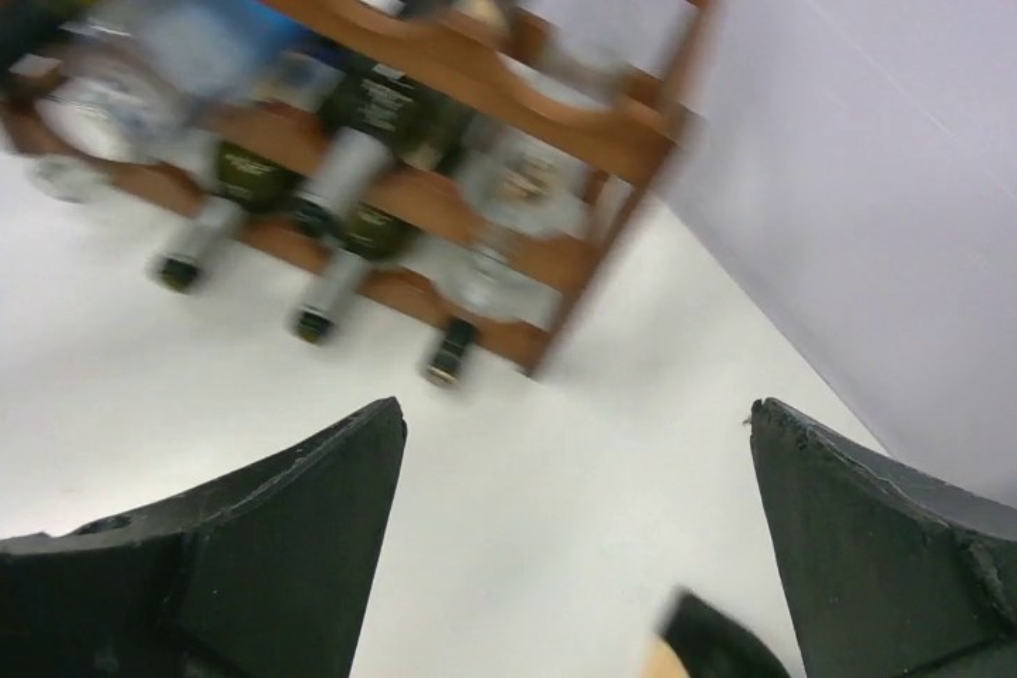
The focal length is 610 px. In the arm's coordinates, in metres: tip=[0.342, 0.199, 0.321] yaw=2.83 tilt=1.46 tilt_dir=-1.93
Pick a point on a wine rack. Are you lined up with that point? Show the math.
Wine rack: at (449, 52)
Spot straight below the gripper: (412, 604)
Gap right in the image ≈ -0.044 m, ignoring height (the point only appears right of the landing spot because of the viewpoint)
Gap up in the image ≈ 0.209 m
Image right, in the arm's axes = (cos(yaw), sin(yaw)) = (cos(2.83), sin(2.83)) = (-0.952, 0.307)
Image up, in the arm's axes = (-sin(yaw), cos(yaw)) = (-0.307, -0.952)
Move = gap right · image right + gap up · image up = -0.044 · (-0.952, 0.307) + 0.209 · (-0.307, -0.952) = (-0.022, -0.212) m
New position = tip + move = (0.342, 0.199) + (-0.022, -0.212) = (0.320, -0.013) m
Length of the move = √((-0.022)² + (-0.212)²) = 0.213 m
Lined up (within 0.02 m)? 0.213 ≥ 0.02, so no
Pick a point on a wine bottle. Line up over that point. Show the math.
Wine bottle: at (253, 182)
Spot straight below the gripper: (412, 604)
Gap right in the image ≈ -0.154 m
Gap up in the image ≈ 0.250 m
Image right, in the arm's axes = (cos(yaw), sin(yaw)) = (cos(2.83), sin(2.83)) = (-0.952, 0.307)
Image up, in the arm's axes = (-sin(yaw), cos(yaw)) = (-0.307, -0.952)
Move = gap right · image right + gap up · image up = -0.154 · (-0.952, 0.307) + 0.250 · (-0.307, -0.952) = (0.070, -0.285) m
New position = tip + move = (0.342, 0.199) + (0.070, -0.285) = (0.412, -0.086) m
Length of the move = √(0.070² + (-0.285)²) = 0.293 m
Lined up before moving (within 0.02 m)? 0.293 ≥ 0.02, so no
